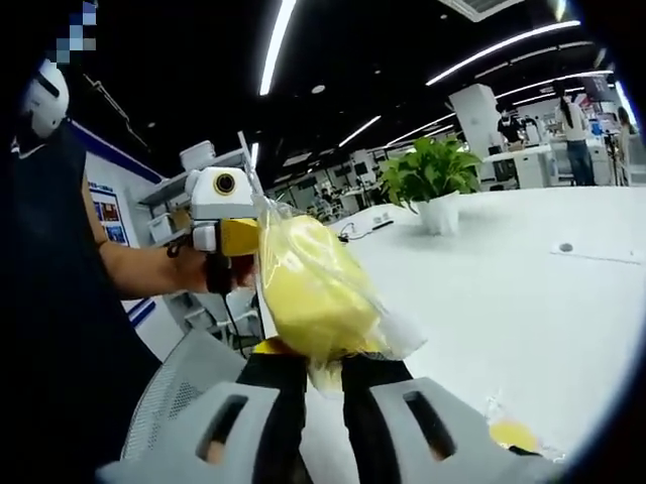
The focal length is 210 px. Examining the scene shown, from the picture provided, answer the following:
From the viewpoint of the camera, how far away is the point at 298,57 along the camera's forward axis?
2104mm

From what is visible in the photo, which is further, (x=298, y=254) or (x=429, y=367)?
(x=429, y=367)

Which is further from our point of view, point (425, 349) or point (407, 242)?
point (407, 242)

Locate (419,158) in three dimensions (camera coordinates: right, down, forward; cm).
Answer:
(29.2, -24.7, 57.7)

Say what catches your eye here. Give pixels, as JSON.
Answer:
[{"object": "desk", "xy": [525, 303]}, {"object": "clear bag", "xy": [313, 287]}]

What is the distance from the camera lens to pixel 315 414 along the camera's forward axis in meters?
0.217

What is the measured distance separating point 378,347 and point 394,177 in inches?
26.19

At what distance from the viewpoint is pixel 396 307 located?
0.404 meters

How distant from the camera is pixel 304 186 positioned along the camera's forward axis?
587.4 centimetres

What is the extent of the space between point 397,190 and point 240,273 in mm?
601

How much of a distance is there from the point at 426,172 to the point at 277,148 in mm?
5115

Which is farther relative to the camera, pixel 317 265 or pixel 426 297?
pixel 426 297

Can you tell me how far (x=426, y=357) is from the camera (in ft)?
0.814

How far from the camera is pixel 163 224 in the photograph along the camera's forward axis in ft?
5.830

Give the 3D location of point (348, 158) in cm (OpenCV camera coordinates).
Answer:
(71.3, -237.5, 597.7)

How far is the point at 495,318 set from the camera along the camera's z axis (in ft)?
0.786

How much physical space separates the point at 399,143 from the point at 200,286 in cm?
626.6

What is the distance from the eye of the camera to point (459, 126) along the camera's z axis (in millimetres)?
4050
